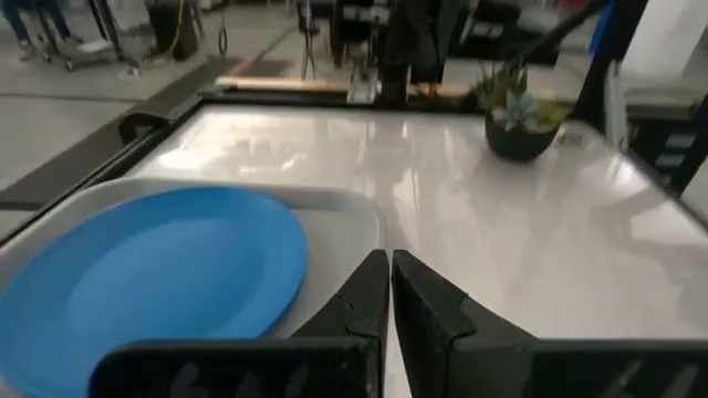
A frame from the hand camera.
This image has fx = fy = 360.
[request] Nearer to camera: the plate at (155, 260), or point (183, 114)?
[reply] The plate at (155, 260) and point (183, 114) differ in depth, and the closer of them is the plate at (155, 260).
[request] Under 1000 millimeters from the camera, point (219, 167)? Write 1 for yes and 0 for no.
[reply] 1
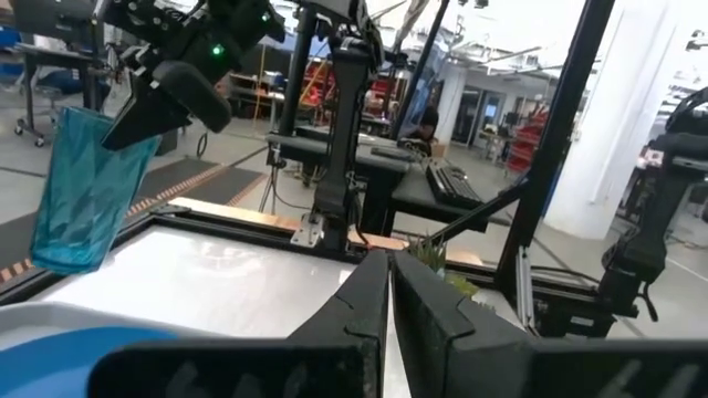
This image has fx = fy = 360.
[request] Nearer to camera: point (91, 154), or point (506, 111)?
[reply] Point (91, 154) and point (506, 111) differ in depth, and the closer of them is point (91, 154).
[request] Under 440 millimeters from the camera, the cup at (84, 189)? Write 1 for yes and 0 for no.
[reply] 1
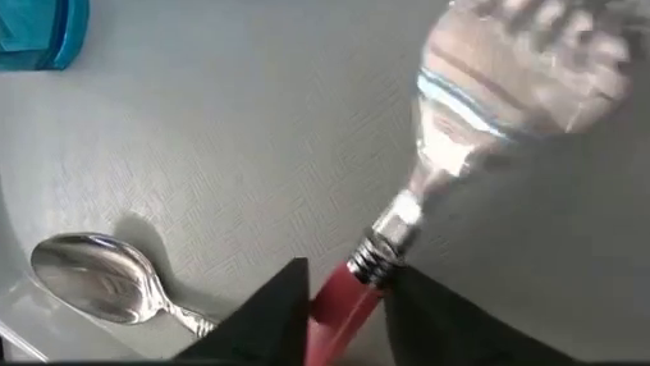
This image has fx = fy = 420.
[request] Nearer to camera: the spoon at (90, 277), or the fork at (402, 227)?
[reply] The spoon at (90, 277) and the fork at (402, 227) differ in depth, and the closer of them is the fork.
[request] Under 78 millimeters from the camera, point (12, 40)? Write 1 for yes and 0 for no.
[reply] 0
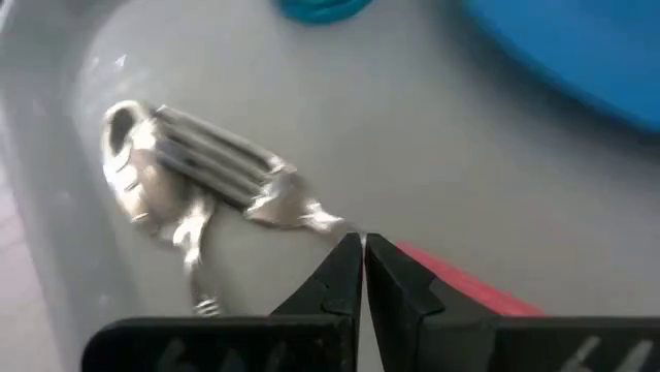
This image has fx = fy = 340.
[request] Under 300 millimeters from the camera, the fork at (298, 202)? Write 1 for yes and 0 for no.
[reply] 1
